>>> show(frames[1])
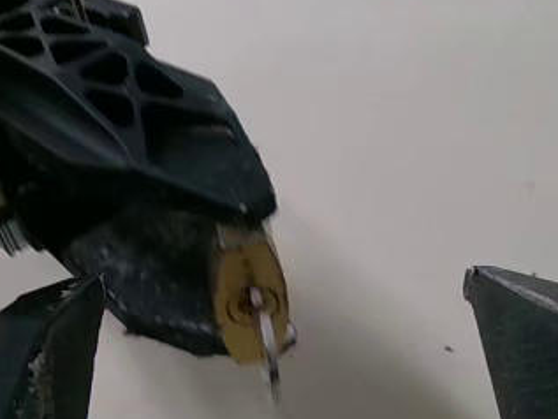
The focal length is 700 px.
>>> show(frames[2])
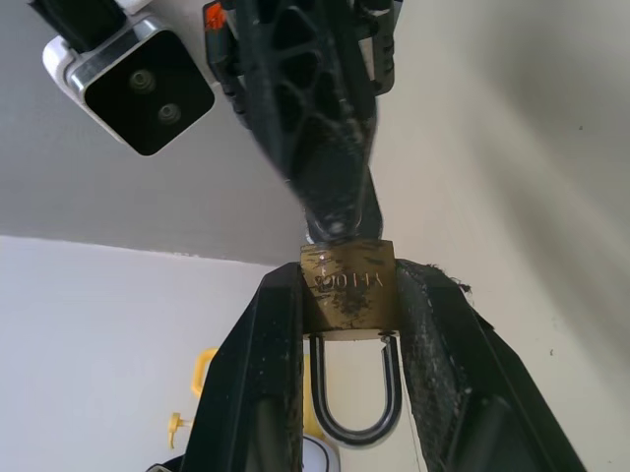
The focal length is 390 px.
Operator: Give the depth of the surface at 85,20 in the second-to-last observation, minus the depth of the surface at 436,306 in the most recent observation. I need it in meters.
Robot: 0.075 meters.
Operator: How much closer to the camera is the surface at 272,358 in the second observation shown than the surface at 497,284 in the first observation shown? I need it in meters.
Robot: 0.033 meters.
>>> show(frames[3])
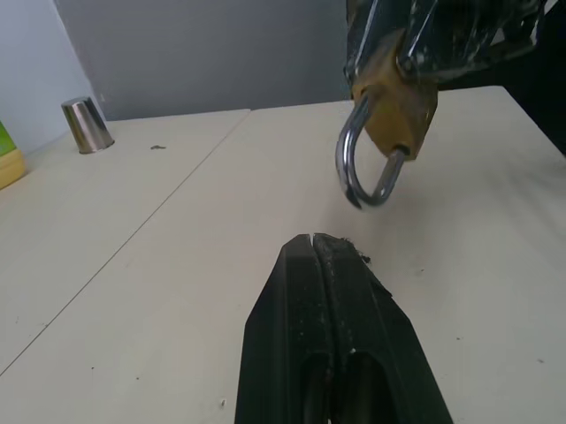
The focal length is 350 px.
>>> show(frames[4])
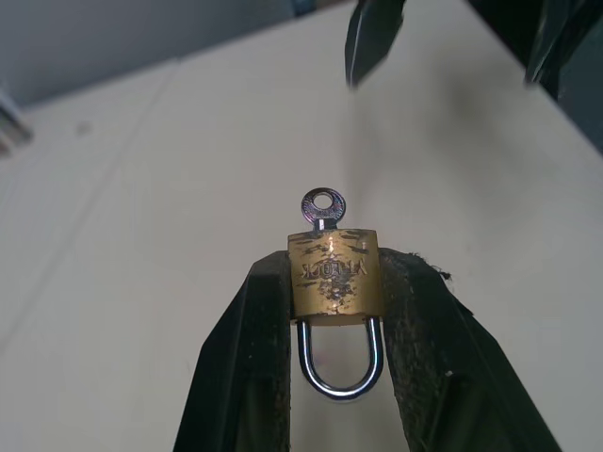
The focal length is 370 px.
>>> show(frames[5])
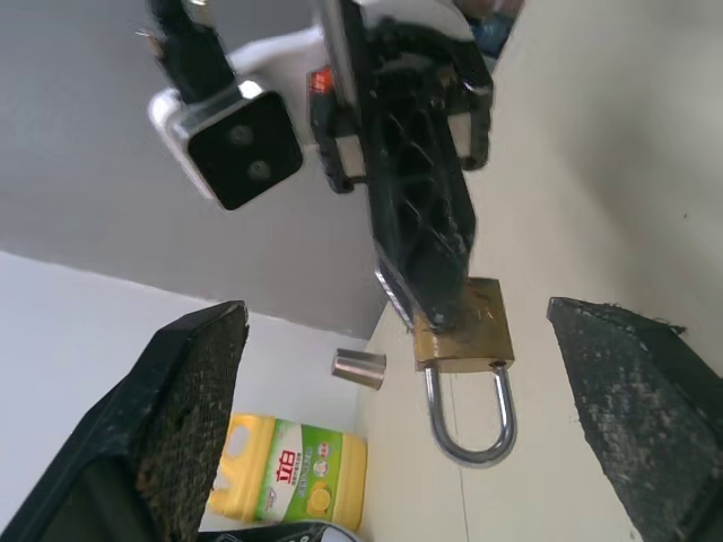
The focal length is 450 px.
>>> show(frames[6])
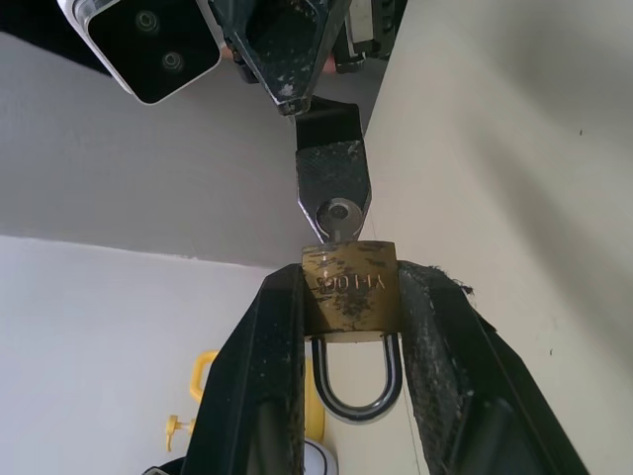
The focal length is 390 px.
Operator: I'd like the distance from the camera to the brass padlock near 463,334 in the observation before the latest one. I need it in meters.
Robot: 0.110 meters.
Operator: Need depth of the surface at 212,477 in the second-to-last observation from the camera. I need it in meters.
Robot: 0.081 meters.
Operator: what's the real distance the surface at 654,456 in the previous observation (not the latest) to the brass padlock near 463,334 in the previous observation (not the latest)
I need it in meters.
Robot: 0.049 meters.
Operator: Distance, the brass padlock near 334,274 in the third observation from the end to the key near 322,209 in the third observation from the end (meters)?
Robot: 0.023 meters.
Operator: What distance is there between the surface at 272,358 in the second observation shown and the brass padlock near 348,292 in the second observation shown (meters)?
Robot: 0.031 meters.
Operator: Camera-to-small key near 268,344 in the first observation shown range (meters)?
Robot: 0.118 meters.
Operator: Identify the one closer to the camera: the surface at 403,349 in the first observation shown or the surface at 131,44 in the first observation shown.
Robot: The surface at 131,44 in the first observation shown.
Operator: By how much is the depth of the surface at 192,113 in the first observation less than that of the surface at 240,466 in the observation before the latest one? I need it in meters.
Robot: 0.497 meters.
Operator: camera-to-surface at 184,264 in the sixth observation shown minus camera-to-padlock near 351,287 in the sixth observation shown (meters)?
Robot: 0.818 meters.
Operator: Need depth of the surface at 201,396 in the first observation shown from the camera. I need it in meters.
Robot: 0.240 meters.
